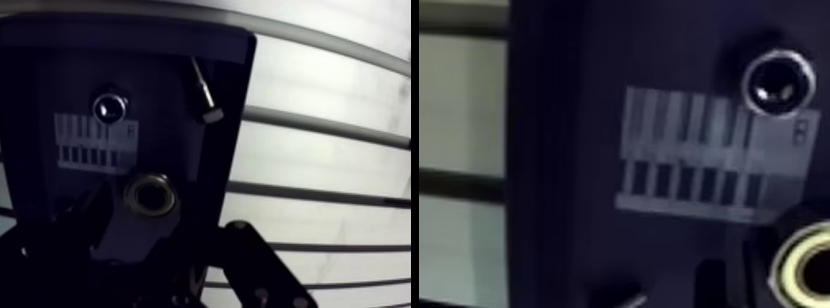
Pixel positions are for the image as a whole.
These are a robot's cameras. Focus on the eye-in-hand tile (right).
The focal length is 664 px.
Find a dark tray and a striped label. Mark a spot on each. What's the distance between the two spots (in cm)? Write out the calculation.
Dark tray: at (574, 76), depth ≈ 16.1 cm
Striped label: at (712, 145), depth ≈ 17.2 cm
Gap in the image plane ≈ 3.8 cm
Depth gap = 17.2 - 16.1 = 1.1 cm
Distance = √(gap in the image plane² + depth gap²) = √(3.8² + 1.1²) = 4.0 cm
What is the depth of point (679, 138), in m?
0.171
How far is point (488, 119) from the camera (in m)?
0.173
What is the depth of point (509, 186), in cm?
14.8
